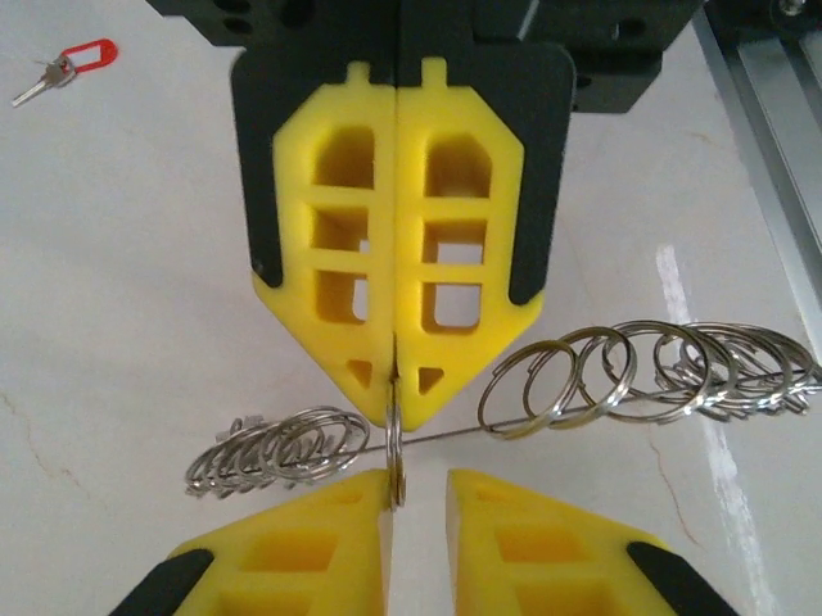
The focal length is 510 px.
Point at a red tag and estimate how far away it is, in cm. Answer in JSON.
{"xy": [90, 57], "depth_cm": 37.0}
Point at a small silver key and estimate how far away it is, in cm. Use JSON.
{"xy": [61, 71], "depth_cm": 36.8}
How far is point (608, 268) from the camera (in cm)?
24.0
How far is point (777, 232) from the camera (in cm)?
23.4
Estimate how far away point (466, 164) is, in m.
0.084
